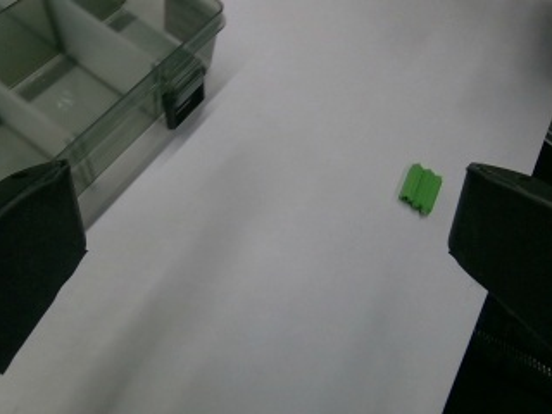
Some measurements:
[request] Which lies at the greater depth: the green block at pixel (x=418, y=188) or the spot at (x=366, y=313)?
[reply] Checking the green block at pixel (x=418, y=188) against the spot at (x=366, y=313), the farther from the camera turns out to be the green block at pixel (x=418, y=188).
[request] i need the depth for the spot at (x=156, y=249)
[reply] By my estimate, the spot at (x=156, y=249) is 16.6 centimetres from the camera.
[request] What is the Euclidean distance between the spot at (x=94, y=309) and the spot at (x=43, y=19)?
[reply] Going straight from the spot at (x=94, y=309) to the spot at (x=43, y=19) covers 13.4 centimetres.
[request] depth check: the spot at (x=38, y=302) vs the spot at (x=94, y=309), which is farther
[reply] Measured from the camera, the farther of the spot at (x=38, y=302) and the spot at (x=94, y=309) is the spot at (x=94, y=309).
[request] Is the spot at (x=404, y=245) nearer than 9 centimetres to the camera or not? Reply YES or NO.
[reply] NO
